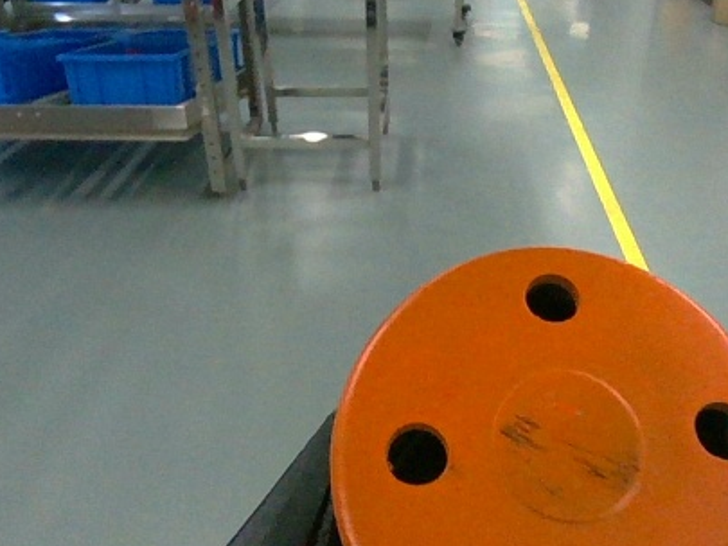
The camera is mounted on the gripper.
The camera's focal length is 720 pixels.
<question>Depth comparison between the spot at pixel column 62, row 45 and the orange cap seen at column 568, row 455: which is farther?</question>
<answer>The spot at pixel column 62, row 45</answer>
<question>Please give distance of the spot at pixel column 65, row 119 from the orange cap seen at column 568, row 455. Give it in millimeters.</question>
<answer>Approx. 2413 millimeters</answer>
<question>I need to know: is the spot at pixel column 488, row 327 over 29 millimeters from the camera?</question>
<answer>Yes</answer>
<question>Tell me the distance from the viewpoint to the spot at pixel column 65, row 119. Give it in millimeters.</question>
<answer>Approx. 2248 millimeters</answer>
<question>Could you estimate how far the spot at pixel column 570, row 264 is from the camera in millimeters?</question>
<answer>Approx. 71 millimeters</answer>
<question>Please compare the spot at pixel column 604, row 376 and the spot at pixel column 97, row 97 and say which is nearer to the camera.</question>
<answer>The spot at pixel column 604, row 376</answer>
